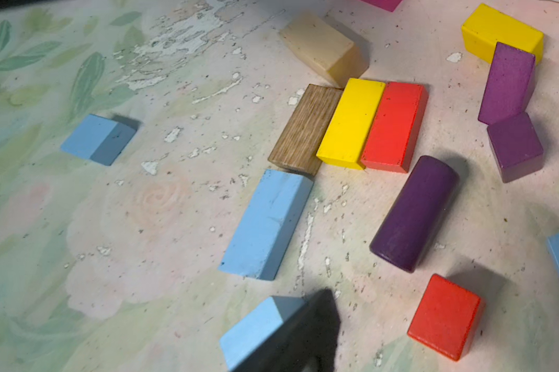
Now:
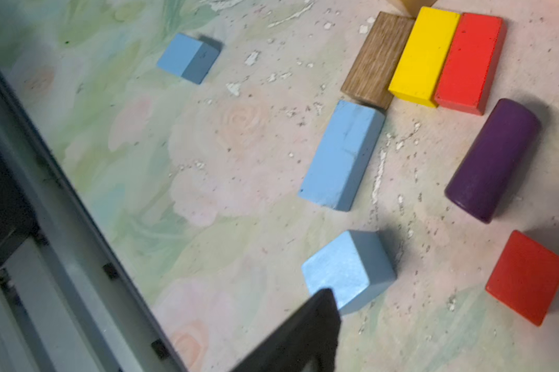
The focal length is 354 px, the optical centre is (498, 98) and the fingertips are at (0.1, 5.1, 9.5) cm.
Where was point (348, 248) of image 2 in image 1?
[272, 315]
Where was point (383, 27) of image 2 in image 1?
[311, 98]
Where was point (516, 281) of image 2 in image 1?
[437, 324]
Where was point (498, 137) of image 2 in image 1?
[419, 191]
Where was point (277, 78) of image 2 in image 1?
[200, 153]
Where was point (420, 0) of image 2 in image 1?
[348, 72]
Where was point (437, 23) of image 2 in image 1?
[364, 92]
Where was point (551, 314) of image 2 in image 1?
[472, 351]
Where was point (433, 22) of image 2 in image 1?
[360, 91]
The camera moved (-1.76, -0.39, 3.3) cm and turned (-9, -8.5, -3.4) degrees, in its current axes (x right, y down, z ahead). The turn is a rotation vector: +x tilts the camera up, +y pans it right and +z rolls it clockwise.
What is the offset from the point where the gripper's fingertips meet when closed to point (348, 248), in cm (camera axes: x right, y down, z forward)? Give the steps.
Match in image 1: (272, 315)
Lens distortion: small, but non-square pixels can throw off triangulation
Depth ≈ 18.1 cm
Right of the camera ≈ -7.7 cm
Down from the camera ≈ 7.2 cm
Offset = (right, down, depth) - fingertips = (-7.7, 7.2, 18.1) - (0.1, 5.1, 9.5) = (-7.8, 2.1, 8.6) cm
Between the fingers? no
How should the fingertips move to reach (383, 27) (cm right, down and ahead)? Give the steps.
Match in image 1: (311, 98)
Lens distortion: small
With the camera's turn undone = (311, 98) rotated by (9, 8.5, 3.4) degrees = (374, 35)
Parallax in x = 374 - 383 = -9 px, too small to triangulate
Depth ≈ 24.4 cm
Right of the camera ≈ -8.0 cm
Down from the camera ≈ -4.6 cm
Offset = (right, down, depth) - fingertips = (-8.0, -4.6, 24.4) - (0.1, 5.1, 9.5) = (-8.1, -9.7, 14.9) cm
Between the fingers? no
